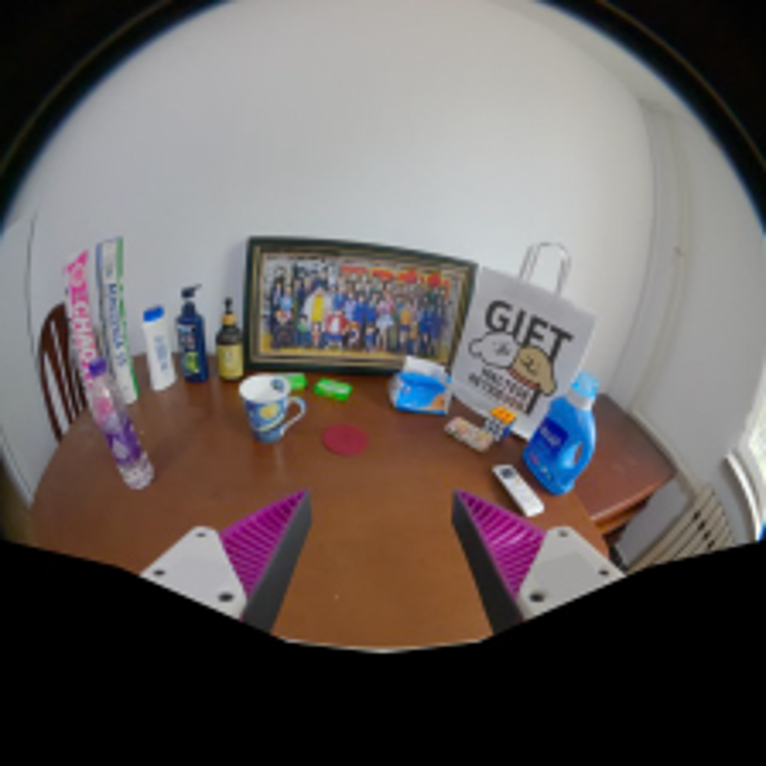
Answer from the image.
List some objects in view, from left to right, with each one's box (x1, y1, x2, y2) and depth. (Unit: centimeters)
- white shampoo bottle: [144, 308, 178, 390]; 52.3 cm
- dark blue pump bottle: [178, 284, 209, 383]; 60.2 cm
- blue and white mug: [239, 373, 304, 441]; 54.0 cm
- framed group photo: [243, 236, 475, 373]; 72.1 cm
- green small box: [284, 373, 308, 390]; 70.4 cm
- green small box: [315, 380, 352, 400]; 69.1 cm
- red round coaster: [321, 424, 366, 455]; 57.9 cm
- white gift bag: [451, 243, 595, 438]; 61.7 cm
- white remote control: [492, 465, 544, 516]; 50.3 cm
- blue detergent bottle: [523, 373, 598, 496]; 49.2 cm

